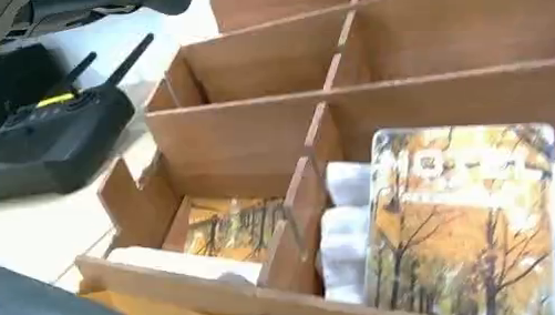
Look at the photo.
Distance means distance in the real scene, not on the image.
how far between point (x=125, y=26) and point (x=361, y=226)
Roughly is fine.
0.54 m
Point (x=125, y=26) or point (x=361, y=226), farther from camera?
point (x=125, y=26)
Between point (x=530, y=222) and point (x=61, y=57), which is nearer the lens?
point (x=530, y=222)
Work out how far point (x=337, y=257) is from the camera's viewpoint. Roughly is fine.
0.16 m
